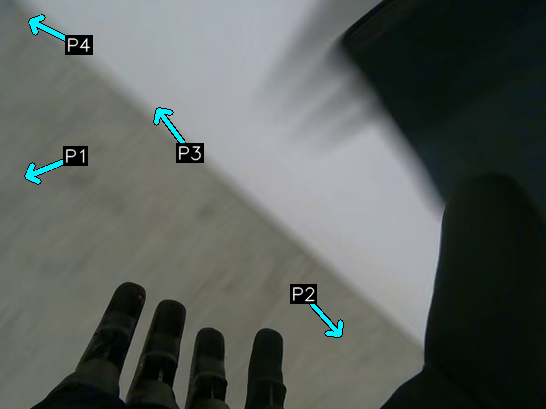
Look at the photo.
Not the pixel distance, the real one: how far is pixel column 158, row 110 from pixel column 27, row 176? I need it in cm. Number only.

21.5

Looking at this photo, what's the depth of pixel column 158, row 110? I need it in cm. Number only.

57.1

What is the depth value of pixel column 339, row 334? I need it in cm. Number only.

68.1

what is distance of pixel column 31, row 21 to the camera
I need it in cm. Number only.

57.0

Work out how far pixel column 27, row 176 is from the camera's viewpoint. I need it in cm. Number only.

53.2

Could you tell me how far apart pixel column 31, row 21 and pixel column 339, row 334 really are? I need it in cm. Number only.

75.3

